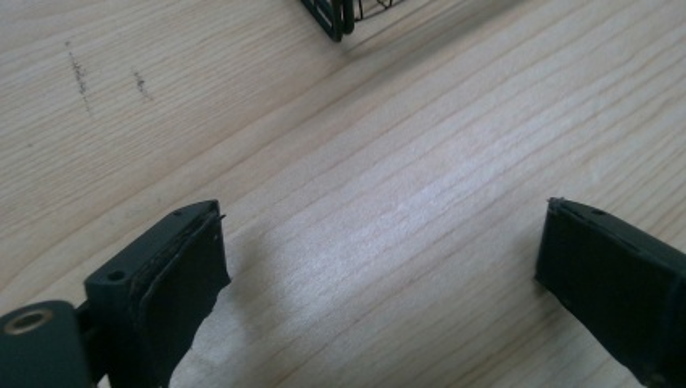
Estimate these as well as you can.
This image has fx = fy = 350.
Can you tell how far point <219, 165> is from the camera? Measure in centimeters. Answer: about 12.0 cm
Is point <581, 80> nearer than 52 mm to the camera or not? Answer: nope
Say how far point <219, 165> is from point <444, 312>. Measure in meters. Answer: about 0.085 m
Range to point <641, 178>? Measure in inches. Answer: about 4.1 in
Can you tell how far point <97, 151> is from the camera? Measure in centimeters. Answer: about 12.6 cm
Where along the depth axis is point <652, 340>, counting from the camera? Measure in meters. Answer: about 0.061 m
